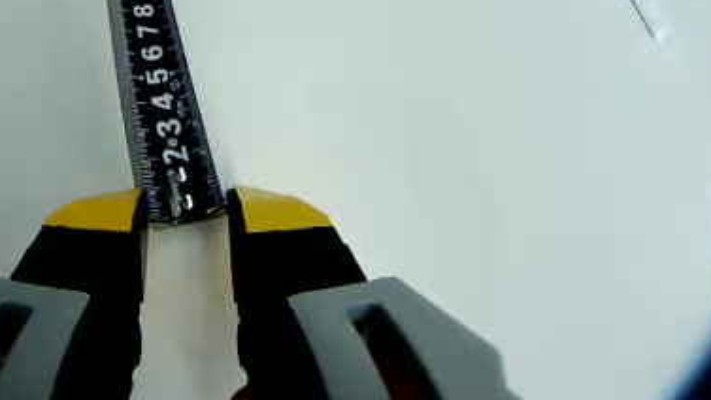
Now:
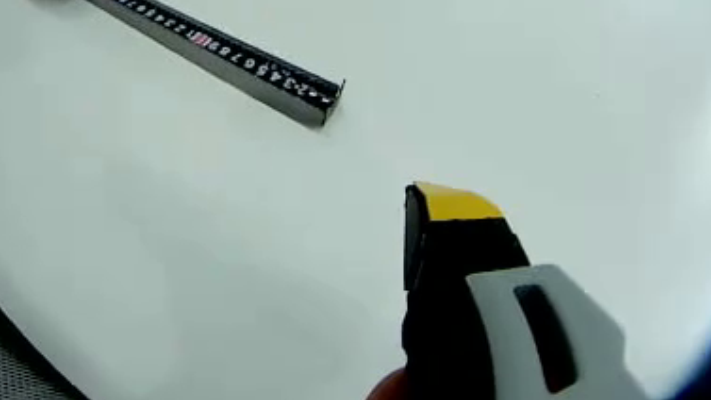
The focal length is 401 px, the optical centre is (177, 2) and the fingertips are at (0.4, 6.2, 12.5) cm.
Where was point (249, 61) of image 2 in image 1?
[148, 30]
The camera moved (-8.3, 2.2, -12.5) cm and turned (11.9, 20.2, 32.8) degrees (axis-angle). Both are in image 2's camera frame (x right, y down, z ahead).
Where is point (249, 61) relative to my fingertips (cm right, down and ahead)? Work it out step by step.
Match in image 1: (148, 30)
Lens distortion: small
Without the rotation = (148, 30) rotated by (-11.9, -20.2, -32.8) degrees = (48, 174)
Parallax in x = 48 − 249 = -201 px
Pixels from centre = 48 − 177 = -129 px
Depth = (focal length × move right − pixels from centre × move ahead) / parallax = (401 × (-8.3) − (-129) × (-12.5)) / (-201) = (-3328.3 − 1612.5) / (-201) = -4940.8 / (-201) = 24.6 cm
Right of the camera = (x − centre x) × depth / focal length = (249 − 177) × 24.6 / 401 = 4.4 cm
Down from the camera = (y − centre y) × depth / focal length = (61 − 2) × 24.6 / 401 = 3.6 cm
From the fingertips = (right, down, depth) − fingertips = (4.4, 3.6, 24.6) − (0.4, 6.2, 12.5) = (4.0, -2.6, 12.1) cm
Between the fingers? no
